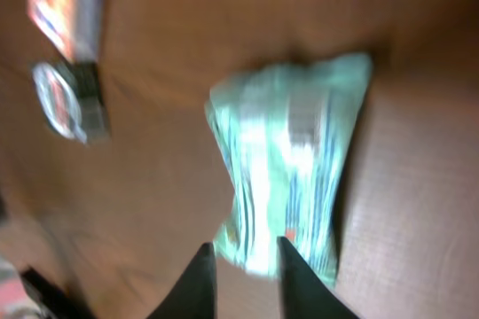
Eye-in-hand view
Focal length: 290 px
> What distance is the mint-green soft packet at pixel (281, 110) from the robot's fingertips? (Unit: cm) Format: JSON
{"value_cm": 7.0}
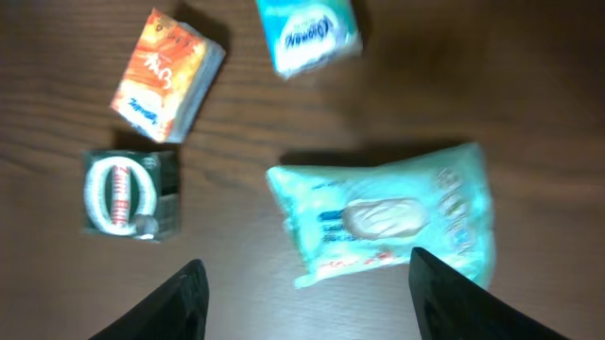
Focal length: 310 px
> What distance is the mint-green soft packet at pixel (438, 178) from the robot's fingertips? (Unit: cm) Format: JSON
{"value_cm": 10.6}
